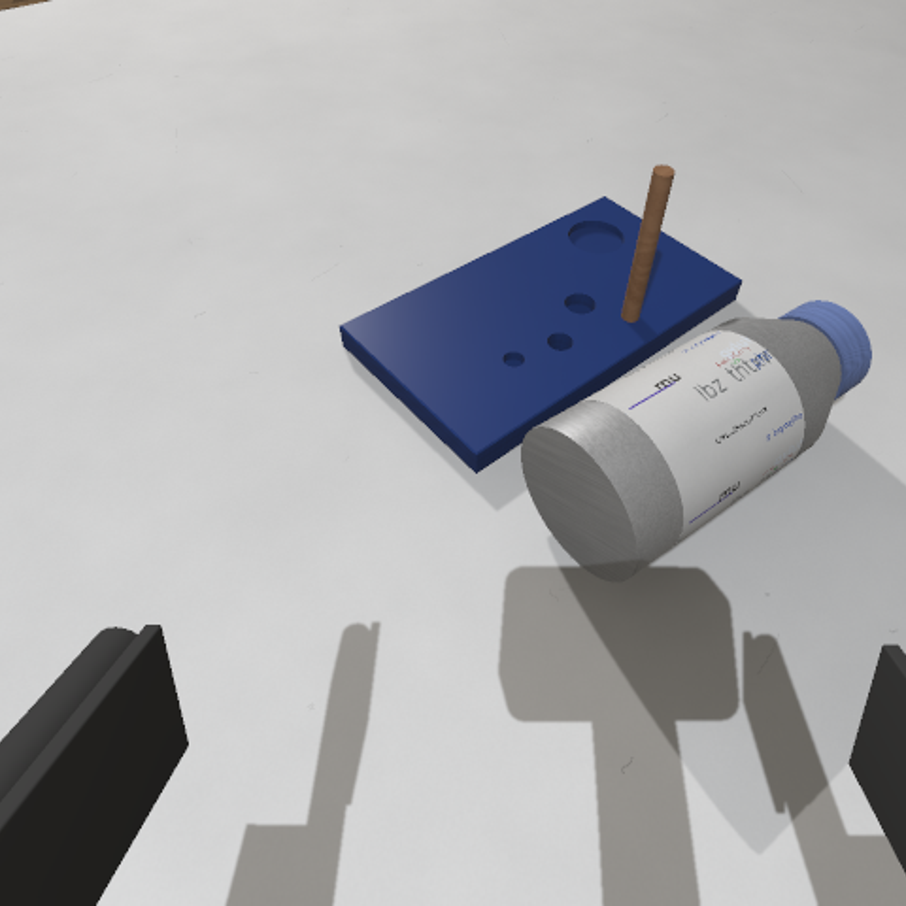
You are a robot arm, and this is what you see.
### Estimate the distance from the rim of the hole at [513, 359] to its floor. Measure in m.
0.003

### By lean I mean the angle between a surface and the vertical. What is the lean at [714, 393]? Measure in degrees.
79

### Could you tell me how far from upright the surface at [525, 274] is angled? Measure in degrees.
90

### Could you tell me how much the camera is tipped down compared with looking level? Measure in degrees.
52

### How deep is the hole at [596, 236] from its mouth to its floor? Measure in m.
0.003

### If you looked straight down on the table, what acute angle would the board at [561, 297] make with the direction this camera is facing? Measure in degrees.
53

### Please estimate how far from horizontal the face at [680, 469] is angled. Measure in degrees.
40

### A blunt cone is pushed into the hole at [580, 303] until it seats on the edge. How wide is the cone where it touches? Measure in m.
0.011

